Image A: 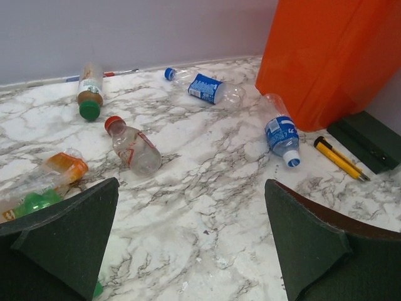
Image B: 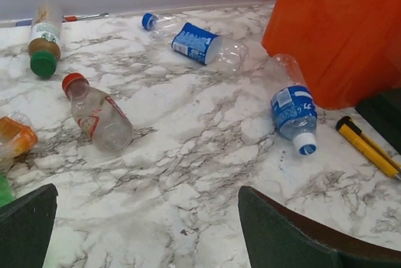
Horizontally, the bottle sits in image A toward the left.
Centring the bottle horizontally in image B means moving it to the right.
